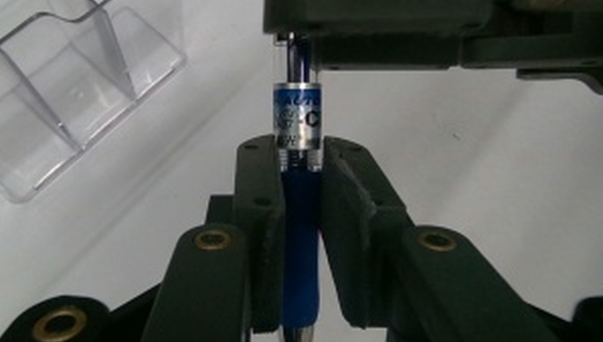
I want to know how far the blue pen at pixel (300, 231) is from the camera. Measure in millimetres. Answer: around 105 mm
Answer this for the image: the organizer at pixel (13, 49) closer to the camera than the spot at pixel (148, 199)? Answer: yes
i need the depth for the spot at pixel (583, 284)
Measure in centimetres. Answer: around 26.2 cm
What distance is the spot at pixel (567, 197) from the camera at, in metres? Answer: around 0.279 m
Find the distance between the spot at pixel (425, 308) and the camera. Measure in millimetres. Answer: around 66 mm
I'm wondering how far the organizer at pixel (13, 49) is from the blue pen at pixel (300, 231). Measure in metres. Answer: around 0.121 m
